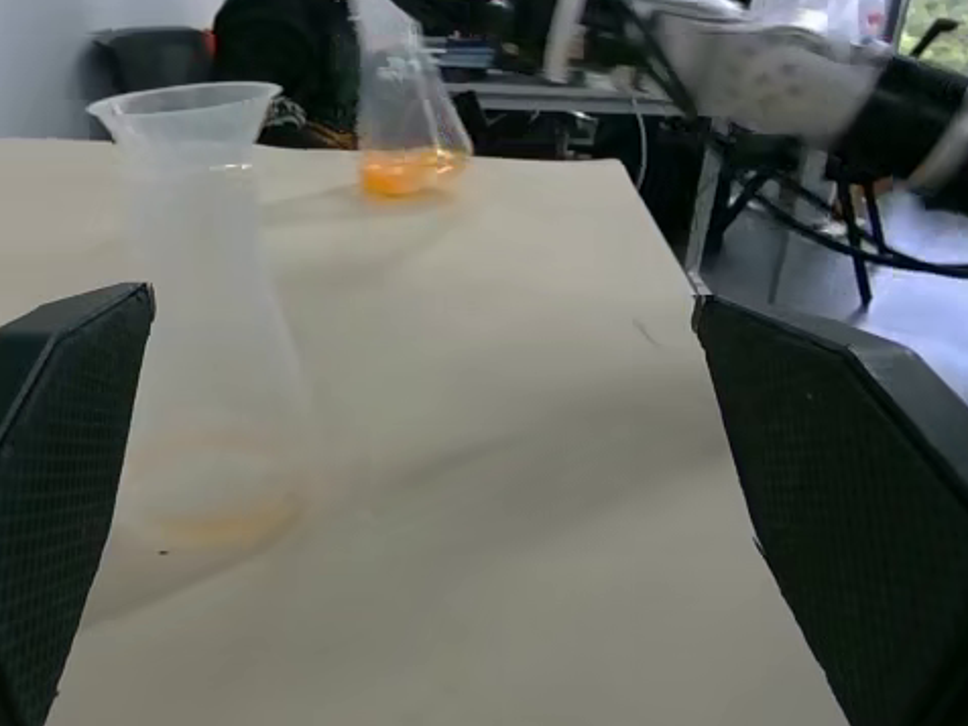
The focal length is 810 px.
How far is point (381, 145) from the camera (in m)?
0.623
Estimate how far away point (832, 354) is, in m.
0.073
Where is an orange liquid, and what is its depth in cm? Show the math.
Location: (393, 171)
Edges: (360, 175), (456, 170)
Apparent size = √((456 - 360)² + (175 - 170)²) = 96 px
Actual size ≈ 7.6 cm
Depth = focal length × actual size / apparent size = 810 × 7.6 / 96 = 64.1 cm
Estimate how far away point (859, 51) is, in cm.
35.9
